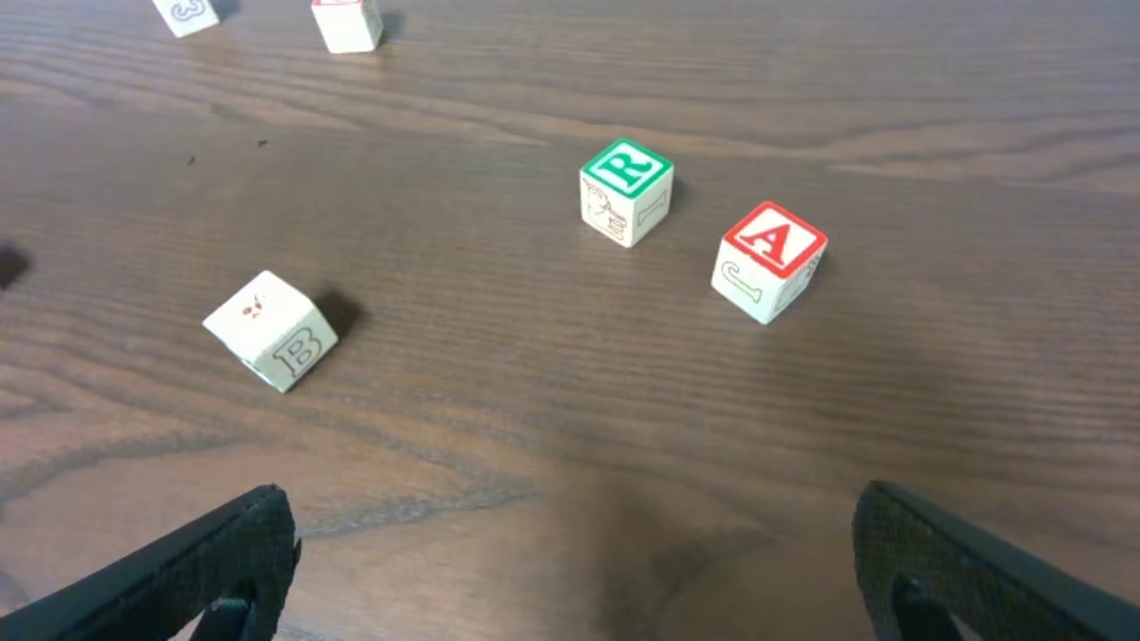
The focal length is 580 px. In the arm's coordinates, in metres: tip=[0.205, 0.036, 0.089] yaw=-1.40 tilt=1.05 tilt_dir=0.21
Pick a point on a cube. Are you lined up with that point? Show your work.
Cube: pixel (271, 326)
Going straight down, the gripper lands at: (586, 623)
Gap right in the image: about -0.114 m
Gap up in the image: about 0.093 m
Image right, in the arm's axes = (cos(yaw), sin(yaw)) = (cos(-1.40), sin(-1.40)) = (0.170, -0.985)
Image up, in the arm's axes = (-sin(yaw), cos(yaw)) = (0.985, 0.170)
Move = gap right * image right + gap up * image up = -0.114 * (0.170, -0.985) + 0.093 * (0.985, 0.170) = (0.072, 0.128) m
Goal = tip + move = (0.205, 0.036) + (0.072, 0.128) = (0.277, 0.164) m
Distance to move = sqrt(0.072^2 + 0.128^2) = 0.147 m
Lined up (within 0.02 m)? 0.147 >= 0.02, so no
